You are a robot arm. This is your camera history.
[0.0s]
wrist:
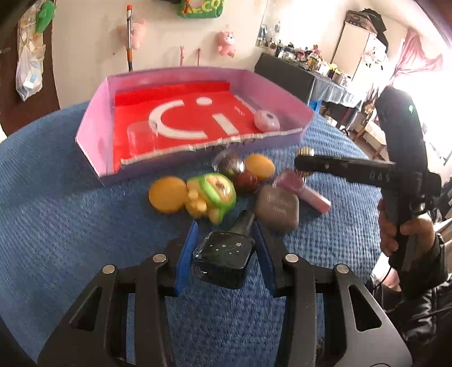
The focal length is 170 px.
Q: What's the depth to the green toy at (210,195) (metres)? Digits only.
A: 0.141
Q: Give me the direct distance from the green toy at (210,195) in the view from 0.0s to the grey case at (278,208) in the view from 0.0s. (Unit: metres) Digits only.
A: 0.068
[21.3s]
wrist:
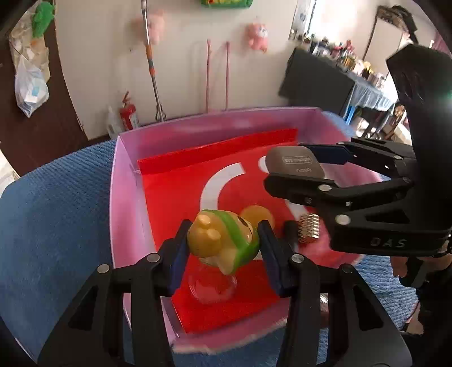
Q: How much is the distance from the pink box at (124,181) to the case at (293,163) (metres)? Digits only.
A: 0.161
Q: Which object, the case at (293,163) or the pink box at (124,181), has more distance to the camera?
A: pink box
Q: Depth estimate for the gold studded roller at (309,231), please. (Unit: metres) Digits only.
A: 0.169
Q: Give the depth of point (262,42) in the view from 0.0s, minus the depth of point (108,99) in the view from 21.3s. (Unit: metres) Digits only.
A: 0.271
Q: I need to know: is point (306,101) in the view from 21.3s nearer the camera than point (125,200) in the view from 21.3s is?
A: no
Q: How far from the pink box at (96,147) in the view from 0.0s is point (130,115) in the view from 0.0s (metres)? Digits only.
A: 0.131
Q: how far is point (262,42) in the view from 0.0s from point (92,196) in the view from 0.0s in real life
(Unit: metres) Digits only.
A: 1.773
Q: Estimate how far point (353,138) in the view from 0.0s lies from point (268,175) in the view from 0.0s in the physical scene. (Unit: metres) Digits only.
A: 2.922
